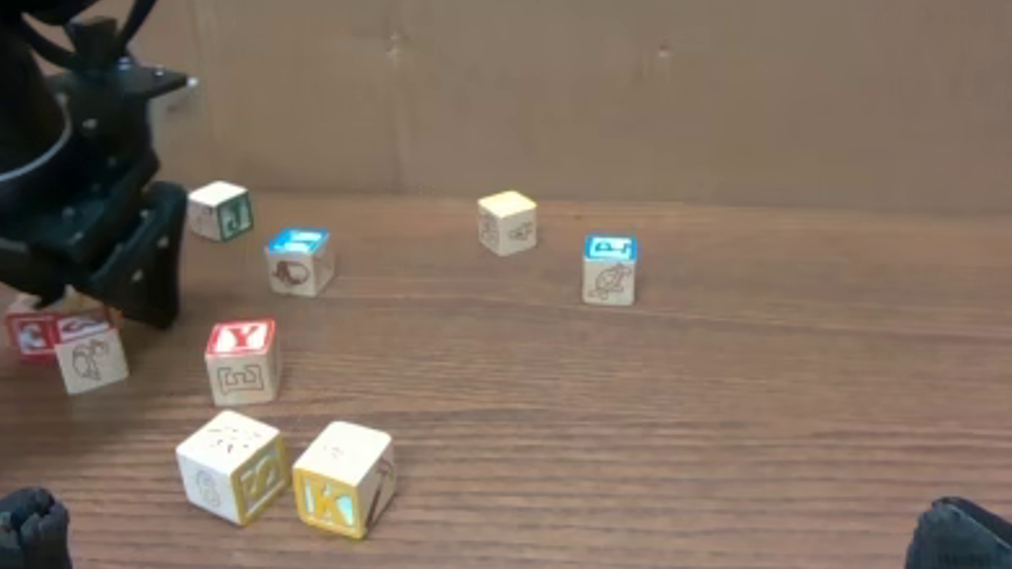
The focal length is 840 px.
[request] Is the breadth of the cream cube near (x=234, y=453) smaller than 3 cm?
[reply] nope
